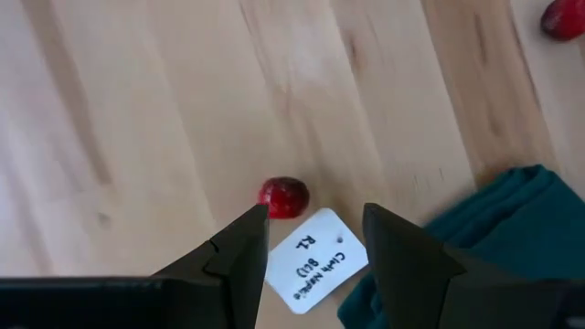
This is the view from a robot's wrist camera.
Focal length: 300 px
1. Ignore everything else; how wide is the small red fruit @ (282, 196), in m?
I'd put it at 0.024 meters.
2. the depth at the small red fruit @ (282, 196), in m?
Close to 0.133 meters.
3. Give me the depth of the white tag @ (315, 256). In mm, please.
Around 151 millimeters.
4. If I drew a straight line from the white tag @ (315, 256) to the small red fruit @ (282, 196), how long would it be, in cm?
~4.0 centimeters
